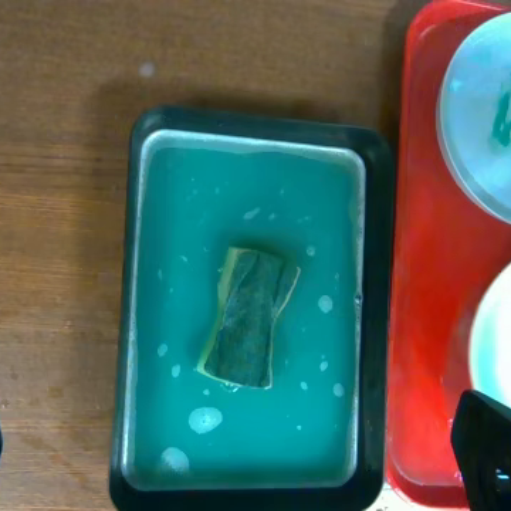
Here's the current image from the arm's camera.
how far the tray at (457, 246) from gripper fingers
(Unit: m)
0.343 meters
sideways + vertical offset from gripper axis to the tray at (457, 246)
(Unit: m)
right 0.187 meters, down 0.087 meters
